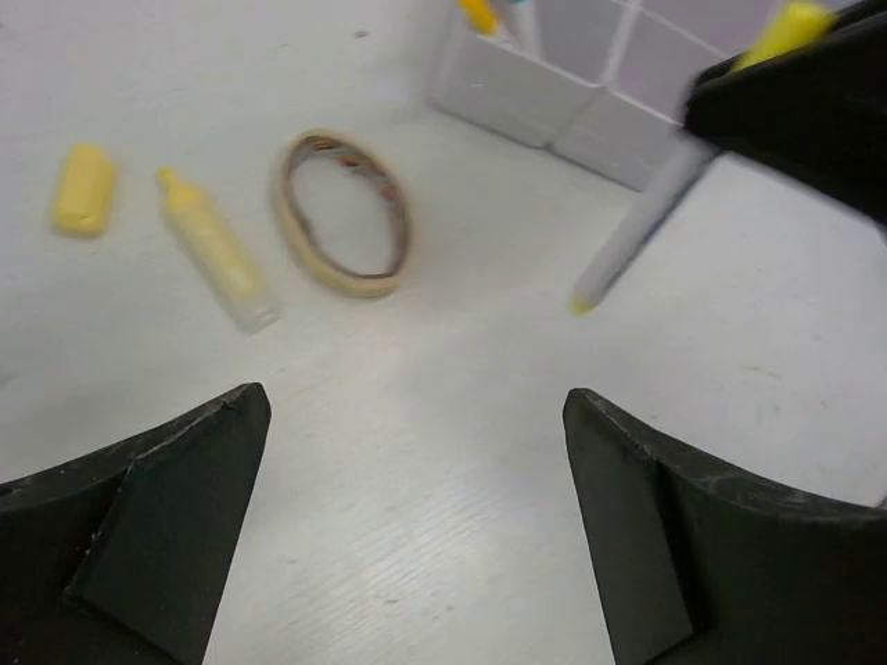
- Tell me the sideways distance I'd have to cover to line up with the yellow block at (85, 194).
- Left: 172 mm.
- Where's the small spray bottle at (223, 259) relative to the claw, left or right?
- Left.
- From this vantage point, how far off is the small spray bottle at (223, 259)?
- 291 mm.
- How much farther forward along the tool axis is the yellow block at (85, 194) than the fingertips?
- 146 mm.
